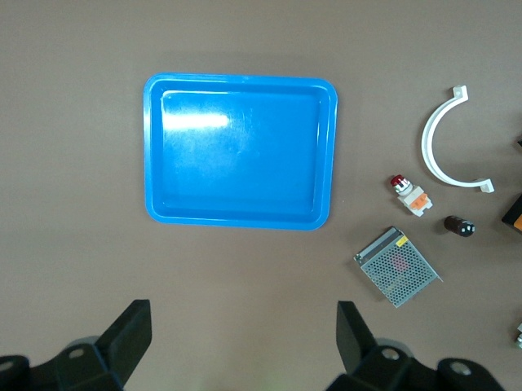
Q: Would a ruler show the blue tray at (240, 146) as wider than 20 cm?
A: Yes
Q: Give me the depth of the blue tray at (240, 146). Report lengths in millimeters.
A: 581 mm.
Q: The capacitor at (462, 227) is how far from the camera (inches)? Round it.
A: 21 in or so.
